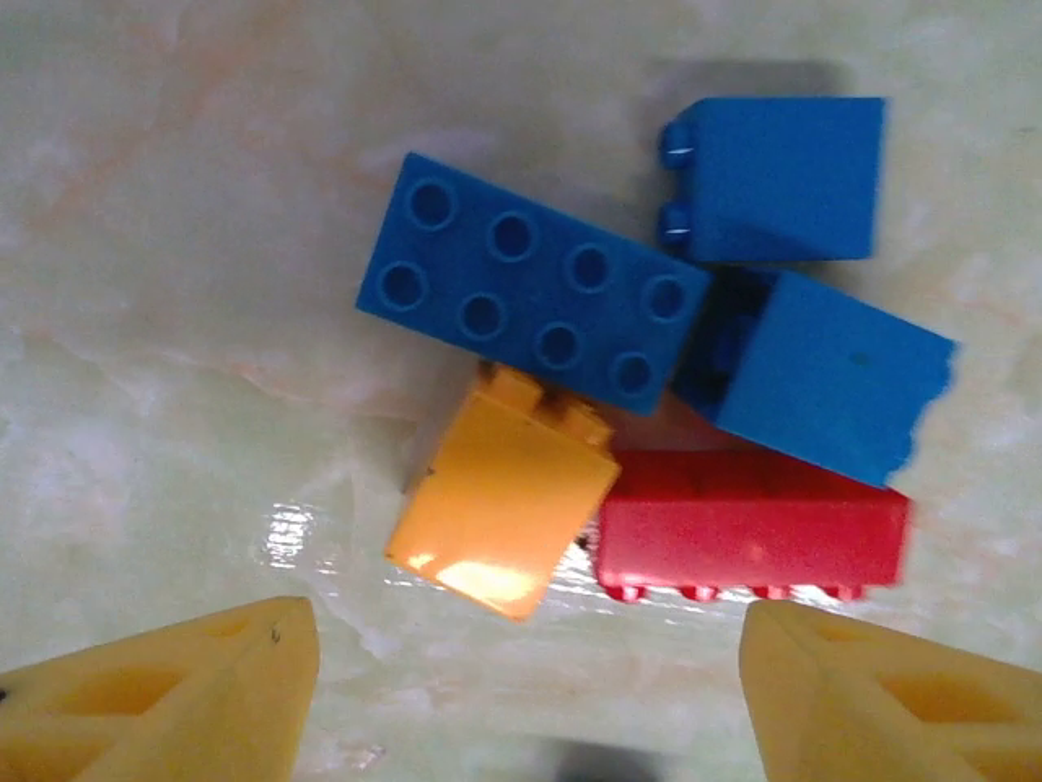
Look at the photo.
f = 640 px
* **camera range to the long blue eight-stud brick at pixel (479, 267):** 12.4 centimetres
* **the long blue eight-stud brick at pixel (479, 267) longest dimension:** 6.3 centimetres
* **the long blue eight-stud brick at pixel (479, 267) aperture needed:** 3.1 centimetres
